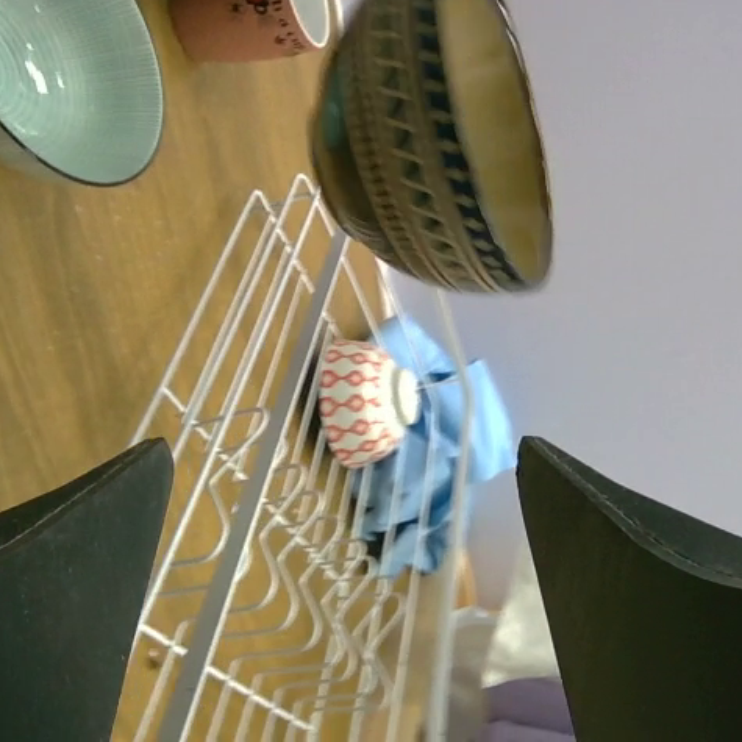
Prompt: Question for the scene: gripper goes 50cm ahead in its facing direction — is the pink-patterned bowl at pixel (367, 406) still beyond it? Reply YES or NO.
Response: NO

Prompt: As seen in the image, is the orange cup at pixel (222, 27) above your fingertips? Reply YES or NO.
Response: YES

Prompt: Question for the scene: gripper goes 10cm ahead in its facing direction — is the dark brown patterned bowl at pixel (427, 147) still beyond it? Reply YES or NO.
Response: NO

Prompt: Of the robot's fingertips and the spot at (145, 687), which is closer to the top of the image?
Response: the robot's fingertips

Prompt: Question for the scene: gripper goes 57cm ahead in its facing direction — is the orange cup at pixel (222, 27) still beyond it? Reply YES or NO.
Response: NO

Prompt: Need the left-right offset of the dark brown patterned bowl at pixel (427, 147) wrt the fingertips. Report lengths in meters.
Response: right 0.022

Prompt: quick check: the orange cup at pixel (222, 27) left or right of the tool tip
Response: left

